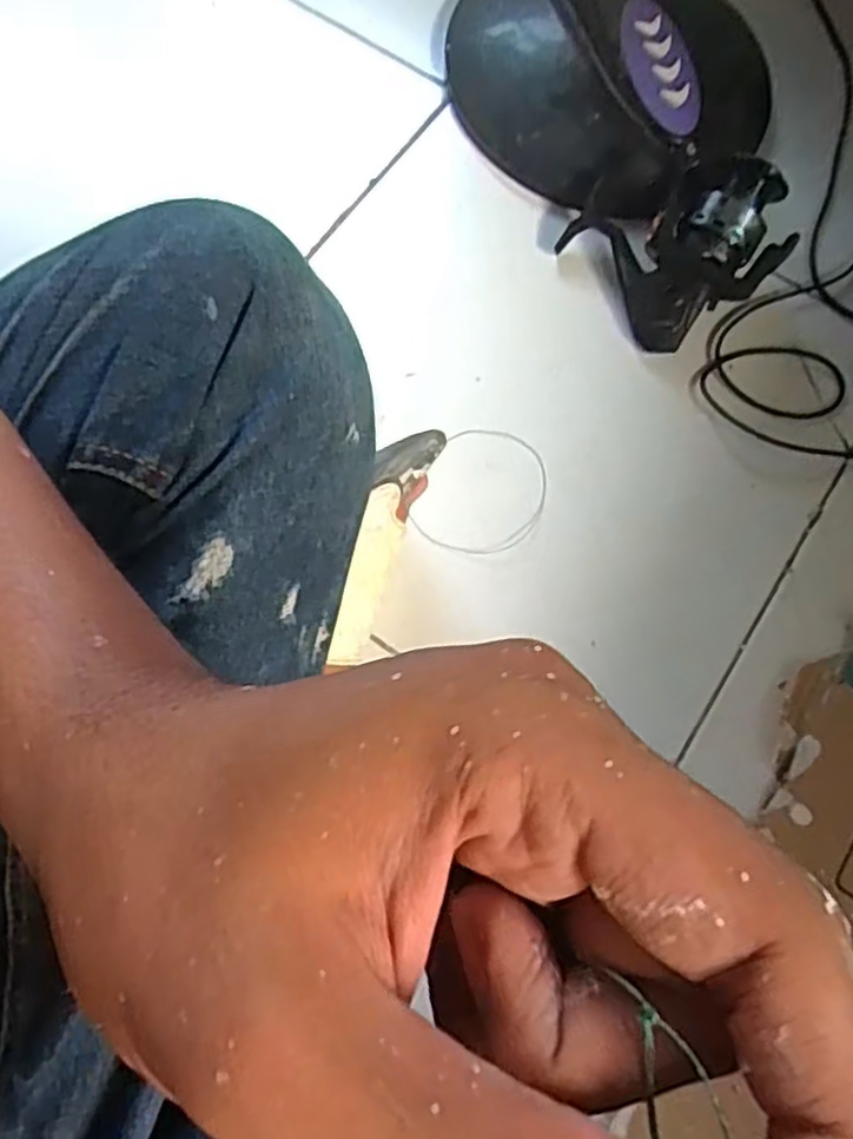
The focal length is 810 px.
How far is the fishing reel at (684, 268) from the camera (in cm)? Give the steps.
Opposite edges: (619, 299), (785, 180)
Real span ≈ 14.3 cm
Span in the image = √((785 - 619)² + (299 - 180)²) = 204 px
Depth = focal length × real span / span in the image = 810 × 14.3 / 204 = 56.8 cm
